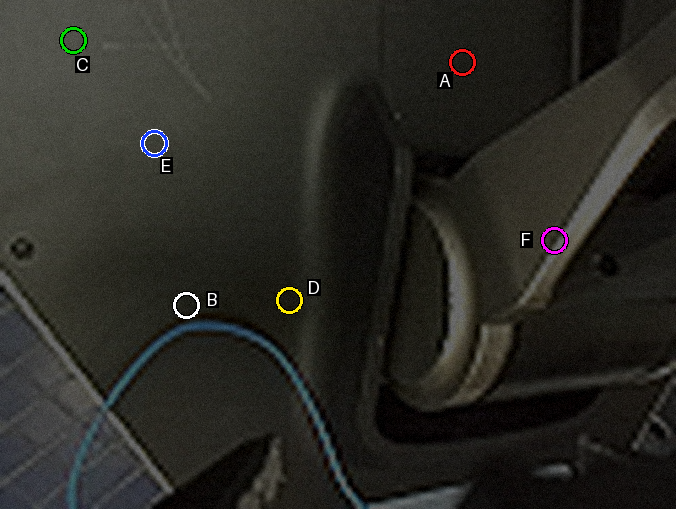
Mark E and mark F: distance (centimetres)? 18.9 centimeters.
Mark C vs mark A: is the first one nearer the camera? Yes.
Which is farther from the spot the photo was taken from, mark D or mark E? Mark D.
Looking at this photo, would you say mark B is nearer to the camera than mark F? No.
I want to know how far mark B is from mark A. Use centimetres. 24.4 centimeters.
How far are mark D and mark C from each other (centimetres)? 16.4 centimeters.
